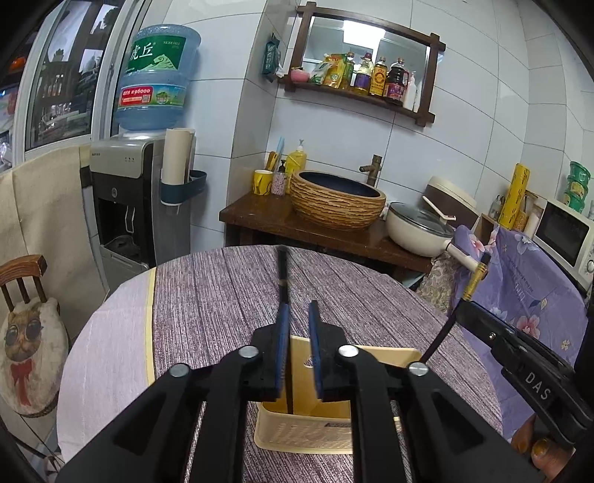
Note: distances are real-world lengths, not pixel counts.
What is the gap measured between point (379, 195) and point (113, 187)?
974 millimetres

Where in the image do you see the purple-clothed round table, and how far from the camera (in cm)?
(208, 305), 37.7 cm

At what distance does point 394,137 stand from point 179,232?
3.480ft

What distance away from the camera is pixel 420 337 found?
400 millimetres

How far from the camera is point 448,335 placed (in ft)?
1.340

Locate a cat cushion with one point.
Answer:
[26, 334]

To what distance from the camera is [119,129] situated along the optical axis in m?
0.606

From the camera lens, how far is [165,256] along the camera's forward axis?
0.744 meters

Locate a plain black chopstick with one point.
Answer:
[282, 275]

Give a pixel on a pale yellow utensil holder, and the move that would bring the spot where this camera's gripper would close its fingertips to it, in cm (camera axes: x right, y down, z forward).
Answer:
[308,431], offset (0.8, 10.2, 0.1)

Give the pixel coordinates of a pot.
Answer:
(420, 227)

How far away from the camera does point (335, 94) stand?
0.896 m

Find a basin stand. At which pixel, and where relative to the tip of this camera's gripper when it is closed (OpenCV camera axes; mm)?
(266, 213), offset (-115, -165, 692)

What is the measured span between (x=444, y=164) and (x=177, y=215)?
1268 mm

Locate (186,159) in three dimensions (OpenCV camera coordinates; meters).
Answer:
(-0.325, -0.261, 0.571)

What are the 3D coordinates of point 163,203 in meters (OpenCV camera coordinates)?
(-0.442, -0.150, 0.644)

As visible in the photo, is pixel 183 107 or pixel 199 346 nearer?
pixel 199 346

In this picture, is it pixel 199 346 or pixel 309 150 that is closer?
pixel 199 346

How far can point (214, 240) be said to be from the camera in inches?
35.47

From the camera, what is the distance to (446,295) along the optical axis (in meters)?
0.717

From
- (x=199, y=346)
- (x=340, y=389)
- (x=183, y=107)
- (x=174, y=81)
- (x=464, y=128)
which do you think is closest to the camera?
(x=340, y=389)

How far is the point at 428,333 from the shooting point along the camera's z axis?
0.412m

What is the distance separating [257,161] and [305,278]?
2.340 ft
